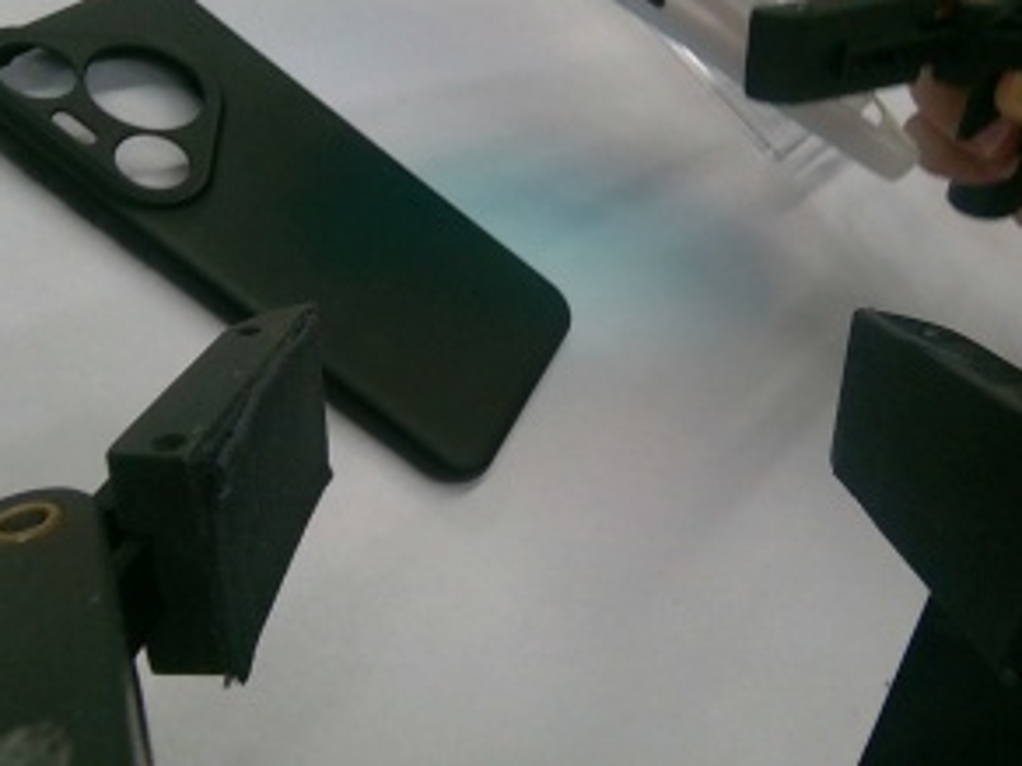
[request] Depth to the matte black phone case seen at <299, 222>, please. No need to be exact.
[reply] Depth: 8 inches.
